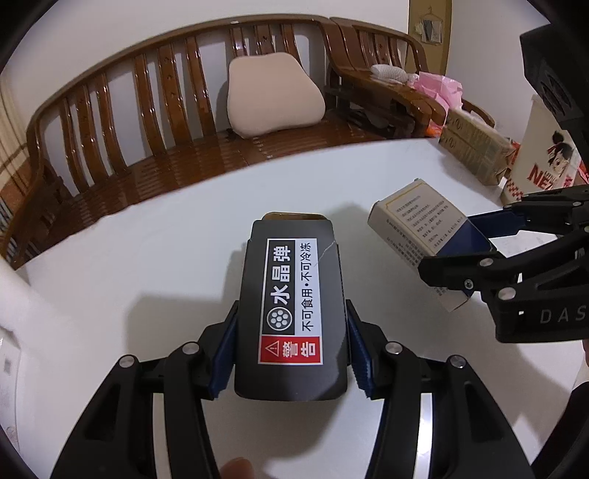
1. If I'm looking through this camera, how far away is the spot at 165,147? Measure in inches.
32.9 inches.
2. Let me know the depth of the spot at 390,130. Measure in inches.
30.8 inches.
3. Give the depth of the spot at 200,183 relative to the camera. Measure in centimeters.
25.8 centimeters.
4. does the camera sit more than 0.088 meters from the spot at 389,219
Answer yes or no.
Yes.
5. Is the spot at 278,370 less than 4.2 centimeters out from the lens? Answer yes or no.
No.
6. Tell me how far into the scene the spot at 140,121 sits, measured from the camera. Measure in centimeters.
75.3 centimeters.
